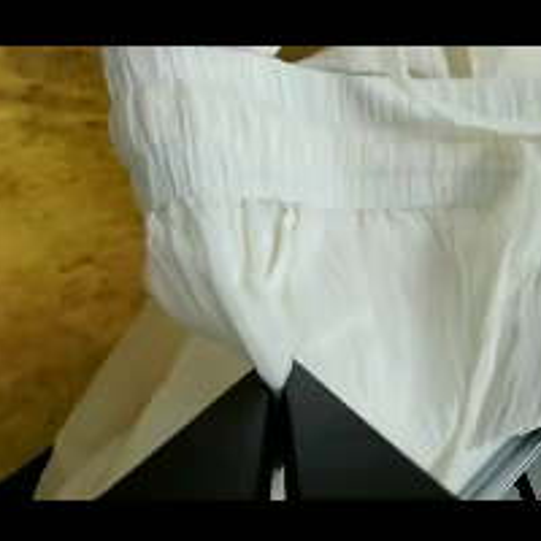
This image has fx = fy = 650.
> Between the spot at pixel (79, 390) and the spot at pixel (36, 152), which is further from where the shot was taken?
The spot at pixel (79, 390).
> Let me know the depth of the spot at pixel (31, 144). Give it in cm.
17.0 centimetres.
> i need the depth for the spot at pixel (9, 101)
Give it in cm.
16.2 centimetres.
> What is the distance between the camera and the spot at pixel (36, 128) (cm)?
16.9 centimetres.
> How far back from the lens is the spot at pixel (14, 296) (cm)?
18.4 centimetres.
